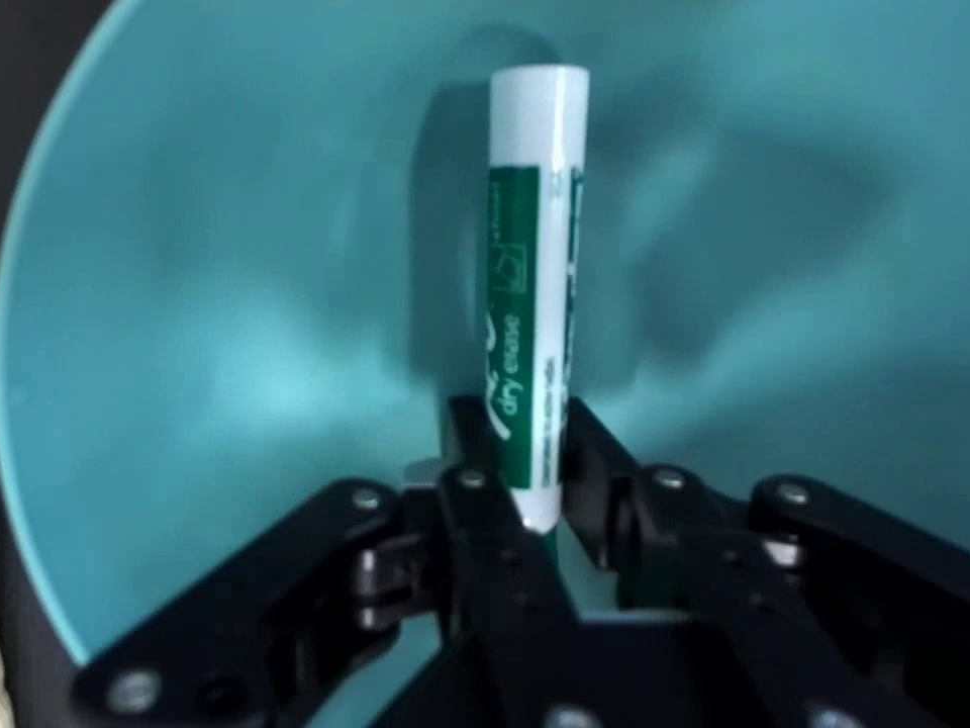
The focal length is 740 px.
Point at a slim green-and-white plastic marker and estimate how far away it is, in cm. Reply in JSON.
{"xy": [536, 92], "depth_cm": 13.1}
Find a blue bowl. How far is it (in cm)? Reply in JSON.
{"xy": [235, 325], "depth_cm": 15.8}
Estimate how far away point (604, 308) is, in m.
0.16
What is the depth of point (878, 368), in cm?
14.2
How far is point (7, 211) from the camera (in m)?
0.17
